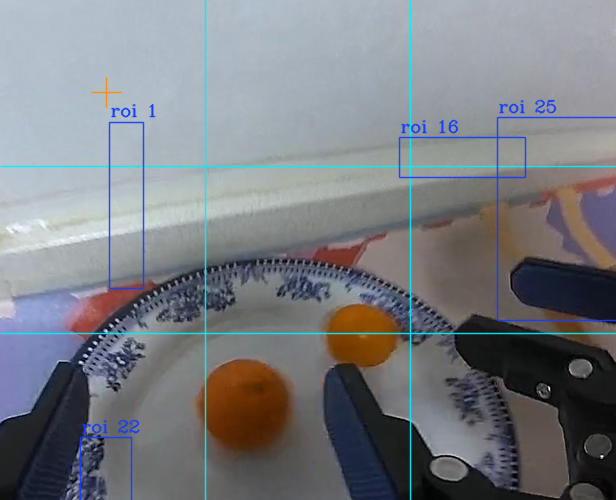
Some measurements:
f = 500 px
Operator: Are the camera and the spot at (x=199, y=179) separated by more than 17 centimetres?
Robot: Yep.
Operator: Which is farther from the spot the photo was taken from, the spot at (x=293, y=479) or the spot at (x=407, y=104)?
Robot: The spot at (x=407, y=104) is further away.
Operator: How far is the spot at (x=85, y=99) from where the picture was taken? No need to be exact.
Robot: Somewhere near 20 centimetres.
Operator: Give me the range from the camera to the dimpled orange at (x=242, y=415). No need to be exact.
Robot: Somewhere near 20 centimetres.
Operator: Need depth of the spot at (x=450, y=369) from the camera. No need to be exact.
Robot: The depth is 25 centimetres.
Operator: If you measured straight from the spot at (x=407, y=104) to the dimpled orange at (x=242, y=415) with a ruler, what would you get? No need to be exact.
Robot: Looks like 20 centimetres.
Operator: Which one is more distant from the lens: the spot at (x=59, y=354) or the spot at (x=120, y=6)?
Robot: My answer is the spot at (x=59, y=354).
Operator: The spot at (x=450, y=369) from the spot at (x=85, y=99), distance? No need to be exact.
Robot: I get 23 centimetres.
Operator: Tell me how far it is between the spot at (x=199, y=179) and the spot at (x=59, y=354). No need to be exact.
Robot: Somewhere around 12 centimetres.
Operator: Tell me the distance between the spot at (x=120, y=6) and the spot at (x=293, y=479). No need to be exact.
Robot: Close to 22 centimetres.
